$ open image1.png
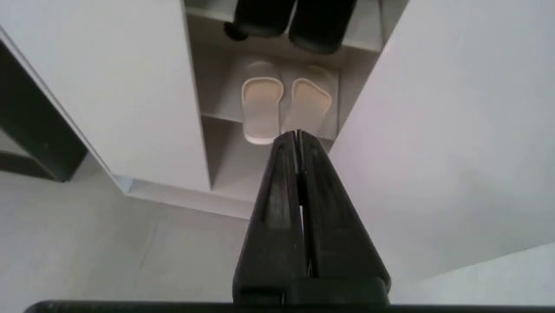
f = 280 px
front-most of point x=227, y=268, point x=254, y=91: point x=254, y=91
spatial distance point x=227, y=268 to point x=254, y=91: 47.5 centimetres
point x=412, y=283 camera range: 76.7 centimetres
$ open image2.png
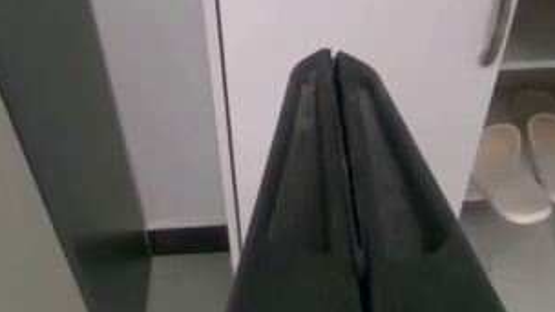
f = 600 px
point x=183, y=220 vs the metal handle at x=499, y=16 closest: the metal handle at x=499, y=16
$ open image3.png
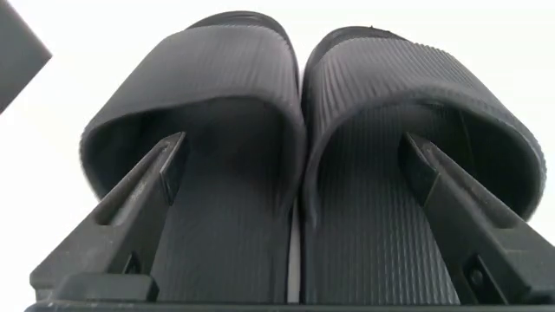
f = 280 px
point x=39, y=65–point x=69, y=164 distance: 10.7 centimetres
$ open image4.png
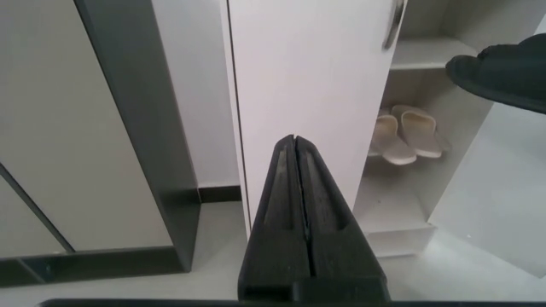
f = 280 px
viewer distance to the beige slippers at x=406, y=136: 64.7 centimetres
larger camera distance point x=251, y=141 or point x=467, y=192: point x=467, y=192
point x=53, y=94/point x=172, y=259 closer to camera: point x=53, y=94
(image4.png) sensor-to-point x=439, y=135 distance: 65.2 centimetres
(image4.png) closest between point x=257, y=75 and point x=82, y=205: point x=257, y=75
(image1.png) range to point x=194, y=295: 72.8 centimetres
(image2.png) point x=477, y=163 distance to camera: 75.5 centimetres
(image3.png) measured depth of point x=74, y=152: 20.4 centimetres
